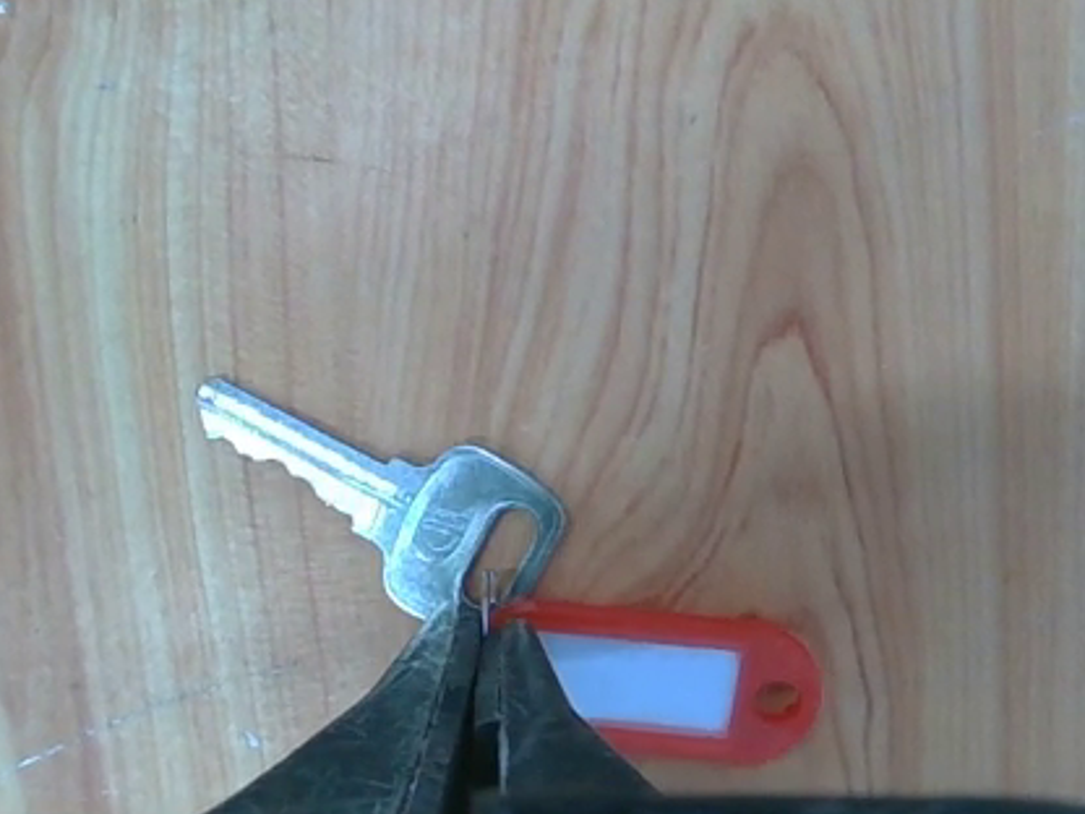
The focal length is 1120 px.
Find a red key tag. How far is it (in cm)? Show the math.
Location: (695, 690)
Edge pixels: (649, 754), (661, 611)
Apparent size = sqrt((661 - 649)**2 + (754 - 611)**2) = 144 px
Actual size ~ 2.0 cm
Distance = focal length * actual size / apparent size = 1120 * 2.0 / 144 = 15.6 cm
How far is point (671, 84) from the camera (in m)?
0.145
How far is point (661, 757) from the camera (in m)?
0.158
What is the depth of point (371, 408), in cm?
15.3
